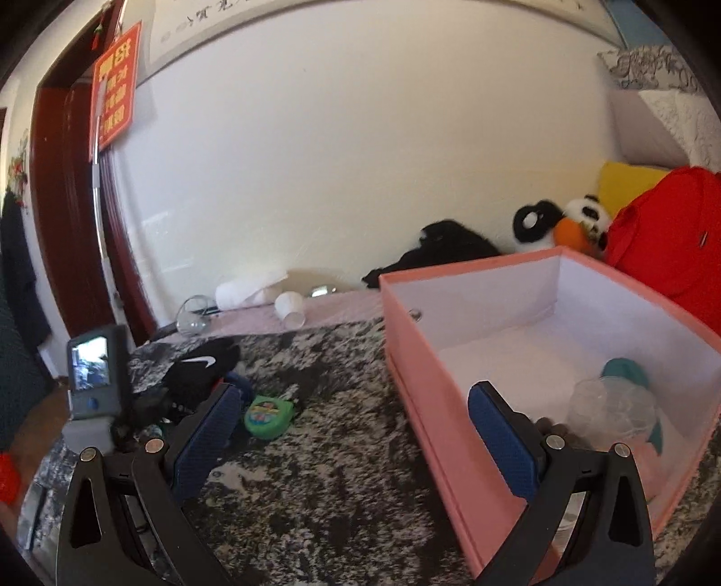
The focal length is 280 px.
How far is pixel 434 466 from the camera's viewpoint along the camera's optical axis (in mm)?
207

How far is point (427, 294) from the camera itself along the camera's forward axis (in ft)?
1.093

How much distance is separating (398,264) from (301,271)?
0.252 meters

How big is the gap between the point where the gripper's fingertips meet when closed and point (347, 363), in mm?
270

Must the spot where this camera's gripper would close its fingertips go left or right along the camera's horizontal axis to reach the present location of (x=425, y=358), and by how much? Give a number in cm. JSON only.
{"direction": "right", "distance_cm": 5.2}

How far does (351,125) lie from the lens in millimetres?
552

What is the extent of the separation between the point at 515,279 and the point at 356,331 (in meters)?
0.269

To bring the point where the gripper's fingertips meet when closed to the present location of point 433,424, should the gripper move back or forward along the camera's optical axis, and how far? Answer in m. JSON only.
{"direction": "forward", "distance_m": 0.071}

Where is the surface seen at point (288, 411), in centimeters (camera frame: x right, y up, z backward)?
(-7.7, -12.4, -30.5)

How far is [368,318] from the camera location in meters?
0.506

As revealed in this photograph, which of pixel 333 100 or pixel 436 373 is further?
pixel 333 100

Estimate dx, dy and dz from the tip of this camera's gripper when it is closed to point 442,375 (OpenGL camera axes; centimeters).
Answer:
(5.6, -0.8, -4.0)

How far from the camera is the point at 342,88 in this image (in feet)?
1.669

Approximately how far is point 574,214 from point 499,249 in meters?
0.234

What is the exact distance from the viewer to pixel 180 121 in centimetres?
54.4

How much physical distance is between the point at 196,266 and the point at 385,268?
1.835 feet

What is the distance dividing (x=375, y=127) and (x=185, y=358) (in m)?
0.613

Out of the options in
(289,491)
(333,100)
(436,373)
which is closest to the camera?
(436,373)

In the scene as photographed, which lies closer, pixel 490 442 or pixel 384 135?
pixel 490 442

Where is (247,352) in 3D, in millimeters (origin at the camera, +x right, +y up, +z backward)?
(-189, -82, -461)

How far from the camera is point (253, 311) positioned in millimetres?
619

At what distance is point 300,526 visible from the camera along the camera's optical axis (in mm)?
184

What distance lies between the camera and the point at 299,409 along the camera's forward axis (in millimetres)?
324

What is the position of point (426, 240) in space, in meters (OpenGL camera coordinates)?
(0.176, 0.159, -0.644)

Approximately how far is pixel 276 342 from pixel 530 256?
43.6 centimetres

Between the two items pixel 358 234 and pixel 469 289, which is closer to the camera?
pixel 469 289

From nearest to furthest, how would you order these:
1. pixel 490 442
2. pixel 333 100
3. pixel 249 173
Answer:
1. pixel 490 442
2. pixel 333 100
3. pixel 249 173
